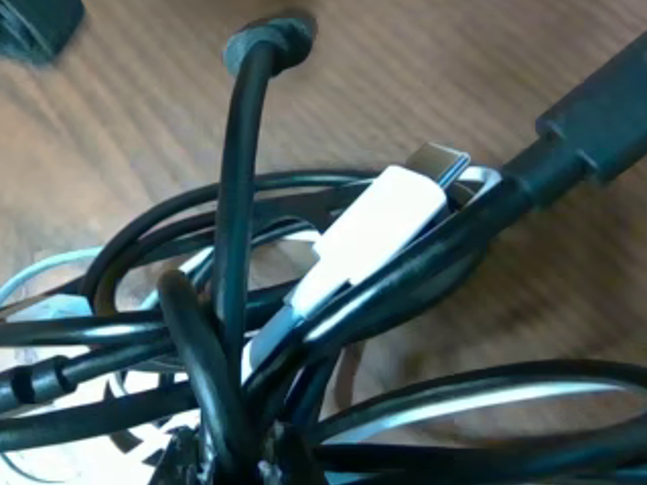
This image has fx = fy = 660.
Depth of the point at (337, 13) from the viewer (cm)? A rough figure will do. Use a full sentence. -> Measured from the camera, the point at (337, 13) is 20 centimetres away.
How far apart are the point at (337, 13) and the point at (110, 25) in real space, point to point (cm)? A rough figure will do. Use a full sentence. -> The actual distance between the point at (337, 13) and the point at (110, 25) is close to 8 centimetres.
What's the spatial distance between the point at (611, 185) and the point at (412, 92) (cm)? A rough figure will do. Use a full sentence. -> The segment joining the point at (611, 185) and the point at (412, 92) has a length of 6 centimetres.
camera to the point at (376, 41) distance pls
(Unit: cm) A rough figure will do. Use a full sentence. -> The distance between the lens and the point at (376, 41) is 19 centimetres.
